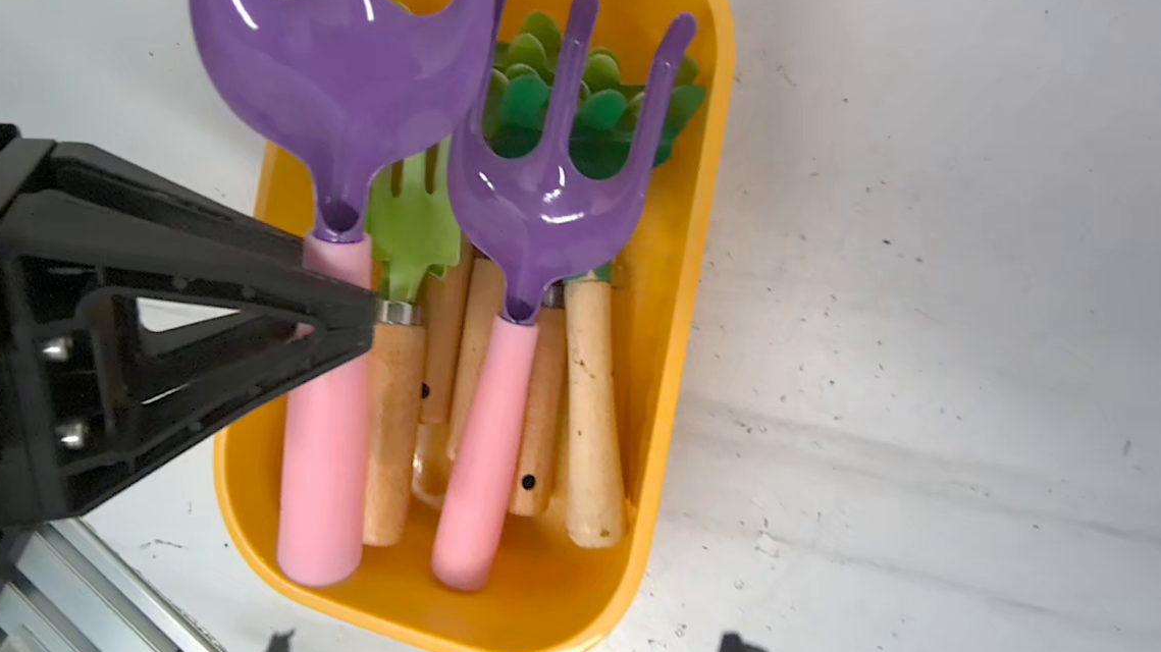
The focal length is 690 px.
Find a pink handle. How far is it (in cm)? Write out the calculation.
Location: (488, 454)
Opposite edges: (456, 589), (517, 324)
Apparent span = √((517 − 456)² + (589 − 324)²) = 272 px
Physical span ≈ 9.6 cm
Distance = focal length × physical span ÷ apparent span = 690 × 9.6 ÷ 272 = 24.4 cm
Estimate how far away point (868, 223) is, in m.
0.268
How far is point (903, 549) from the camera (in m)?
0.259
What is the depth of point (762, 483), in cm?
27.3
